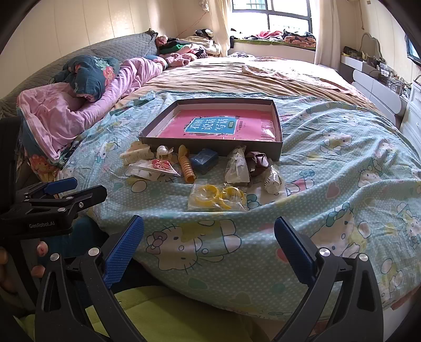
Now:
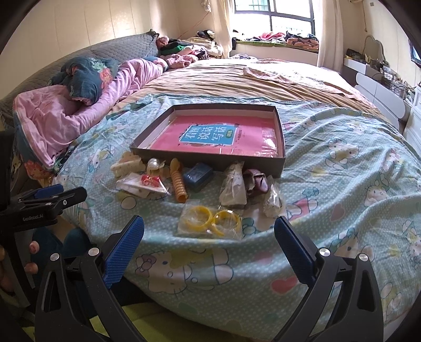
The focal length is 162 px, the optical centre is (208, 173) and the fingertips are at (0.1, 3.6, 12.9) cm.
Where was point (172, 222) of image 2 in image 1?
[182, 201]
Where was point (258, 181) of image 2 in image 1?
[259, 159]
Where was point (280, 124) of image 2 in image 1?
[278, 115]
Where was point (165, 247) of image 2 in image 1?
[176, 221]
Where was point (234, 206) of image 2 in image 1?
[238, 184]
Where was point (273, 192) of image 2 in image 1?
[273, 171]
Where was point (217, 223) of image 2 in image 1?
[224, 198]
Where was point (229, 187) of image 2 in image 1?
[233, 167]
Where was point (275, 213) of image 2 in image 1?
[275, 189]
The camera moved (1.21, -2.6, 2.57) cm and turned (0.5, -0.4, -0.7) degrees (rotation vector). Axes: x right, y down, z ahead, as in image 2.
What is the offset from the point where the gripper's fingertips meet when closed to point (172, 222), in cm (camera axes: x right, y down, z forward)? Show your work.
Match in image 1: (182, 201)
Lens distortion: too large to triangulate
Estimated depth ≈ 22.0 cm
Right of the camera ≈ -5.2 cm
Down from the camera ≈ 7.1 cm
Offset = (right, down, depth) − fingertips = (-5.2, 7.1, 22.0) − (0.1, 3.6, 12.9) = (-5.3, 3.5, 9.1) cm
Is that point where the fingertips would close? no
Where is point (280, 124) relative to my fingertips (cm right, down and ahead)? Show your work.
Match in image 1: (278, 115)
Lens distortion: too large to triangulate
Estimated depth ≈ 30.4 cm
Right of the camera ≈ 15.0 cm
Down from the camera ≈ -10.3 cm
Offset = (right, down, depth) − fingertips = (15.0, -10.3, 30.4) − (0.1, 3.6, 12.9) = (14.9, -13.9, 17.5) cm
Is that point where the fingertips would close? no
